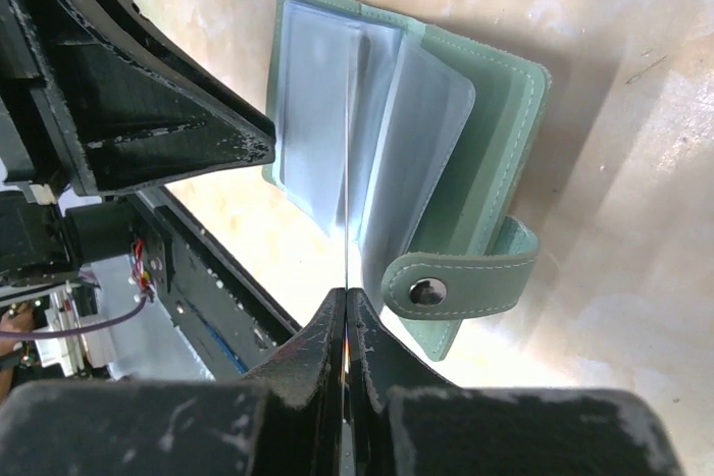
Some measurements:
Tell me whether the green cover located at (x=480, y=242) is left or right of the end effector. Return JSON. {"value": "right"}
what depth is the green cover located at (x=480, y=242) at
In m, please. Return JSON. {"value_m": 0.133}
